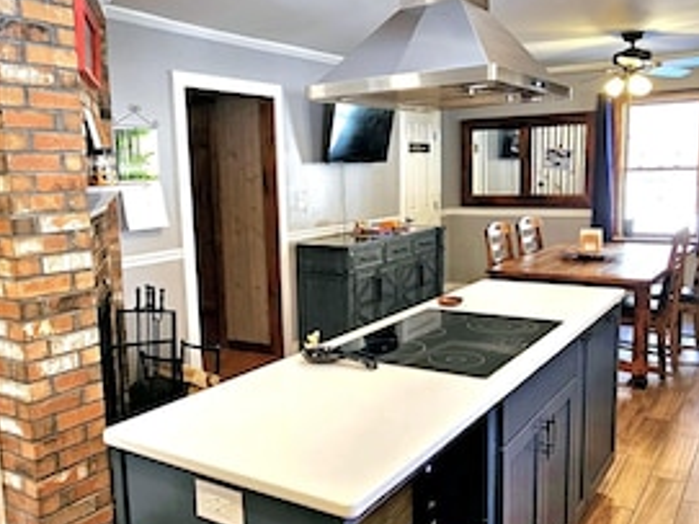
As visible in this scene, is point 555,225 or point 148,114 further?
point 555,225

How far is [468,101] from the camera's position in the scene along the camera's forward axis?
2.65 metres

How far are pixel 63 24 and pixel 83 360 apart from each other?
1212 millimetres

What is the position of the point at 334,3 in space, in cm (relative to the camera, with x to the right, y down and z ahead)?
(-10, -149, 404)

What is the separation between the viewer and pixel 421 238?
6240mm

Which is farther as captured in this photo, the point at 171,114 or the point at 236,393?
the point at 171,114

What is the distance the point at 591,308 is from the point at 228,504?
1889 mm

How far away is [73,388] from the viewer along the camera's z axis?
8.17 feet

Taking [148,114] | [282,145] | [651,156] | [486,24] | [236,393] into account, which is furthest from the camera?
[651,156]

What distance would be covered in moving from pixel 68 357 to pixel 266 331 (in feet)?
10.6

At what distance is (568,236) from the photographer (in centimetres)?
726

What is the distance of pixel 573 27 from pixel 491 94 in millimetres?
2959

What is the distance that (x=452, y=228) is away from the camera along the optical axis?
781cm

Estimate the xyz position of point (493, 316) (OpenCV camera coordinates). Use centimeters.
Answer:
(56, 21, 275)

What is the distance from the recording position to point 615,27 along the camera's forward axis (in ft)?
16.3

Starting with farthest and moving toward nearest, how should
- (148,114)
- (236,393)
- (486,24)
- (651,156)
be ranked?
(651,156) → (148,114) → (486,24) → (236,393)

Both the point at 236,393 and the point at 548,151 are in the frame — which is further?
the point at 548,151

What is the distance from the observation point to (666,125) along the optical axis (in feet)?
22.1

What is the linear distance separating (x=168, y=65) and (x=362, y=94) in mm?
2549

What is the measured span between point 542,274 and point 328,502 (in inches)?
130

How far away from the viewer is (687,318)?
251 inches

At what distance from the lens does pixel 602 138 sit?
22.4 ft

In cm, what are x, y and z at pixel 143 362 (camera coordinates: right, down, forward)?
(-115, 55, 380)
